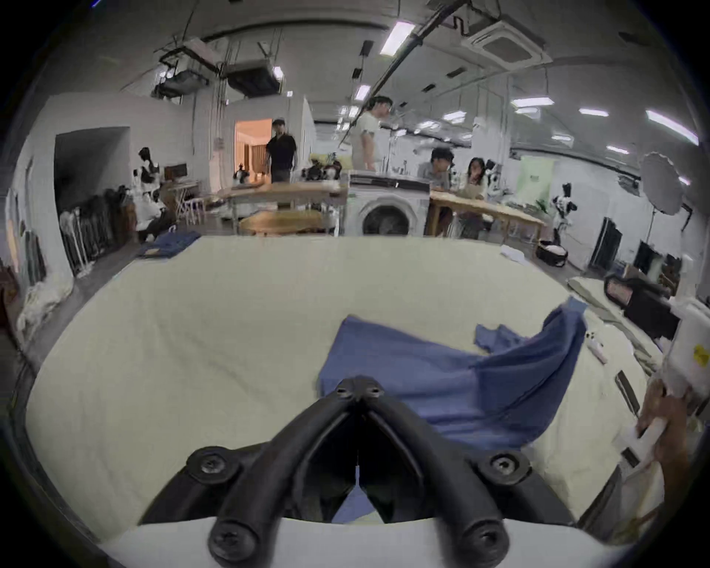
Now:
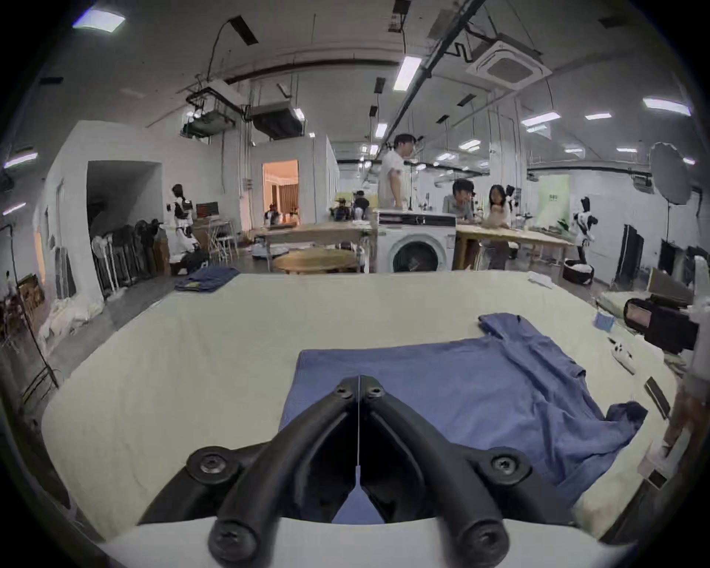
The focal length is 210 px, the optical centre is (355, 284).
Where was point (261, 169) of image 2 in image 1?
[233, 129]
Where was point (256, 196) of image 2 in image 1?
[227, 156]
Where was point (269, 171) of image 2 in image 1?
[241, 130]
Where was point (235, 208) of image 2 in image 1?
[204, 168]
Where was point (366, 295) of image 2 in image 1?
[329, 258]
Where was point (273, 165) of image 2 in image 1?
[246, 124]
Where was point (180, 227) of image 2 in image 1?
[147, 192]
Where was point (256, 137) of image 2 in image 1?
[230, 95]
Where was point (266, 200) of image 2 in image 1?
[237, 160]
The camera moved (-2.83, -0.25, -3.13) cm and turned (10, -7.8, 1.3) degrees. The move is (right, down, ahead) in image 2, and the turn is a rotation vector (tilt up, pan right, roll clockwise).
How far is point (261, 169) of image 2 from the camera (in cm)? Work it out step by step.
Match in image 1: (233, 129)
Lens distortion: too large to triangulate
Depth by eye ≈ 528.7 cm
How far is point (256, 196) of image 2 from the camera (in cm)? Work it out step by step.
Match in image 1: (227, 156)
Lens distortion: too large to triangulate
Depth by eye ≈ 554.1 cm
